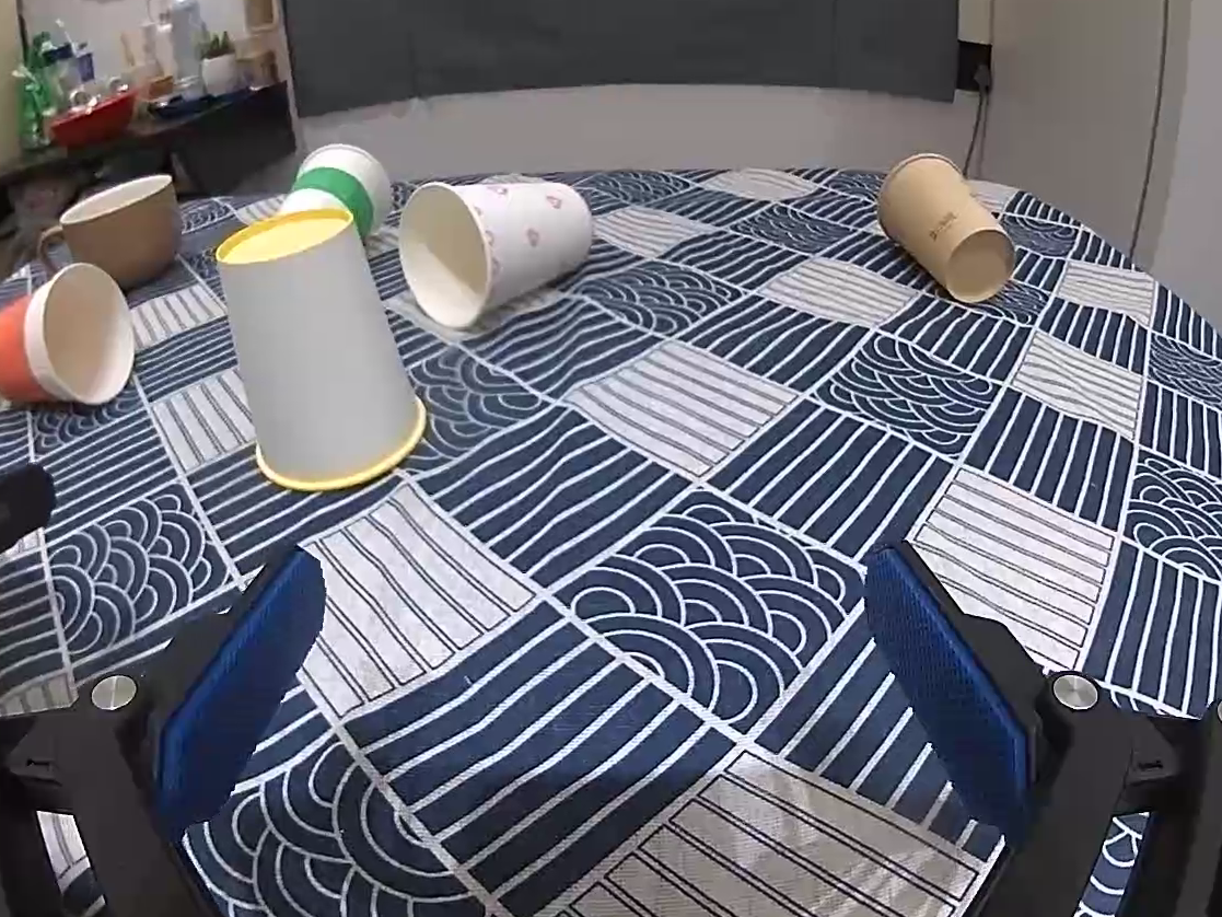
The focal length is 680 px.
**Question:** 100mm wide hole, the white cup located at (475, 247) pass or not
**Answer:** yes

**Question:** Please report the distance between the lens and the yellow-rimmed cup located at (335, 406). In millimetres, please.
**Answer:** 233

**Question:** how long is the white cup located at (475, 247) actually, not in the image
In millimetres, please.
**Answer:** 104

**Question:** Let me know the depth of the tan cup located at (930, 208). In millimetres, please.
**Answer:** 358

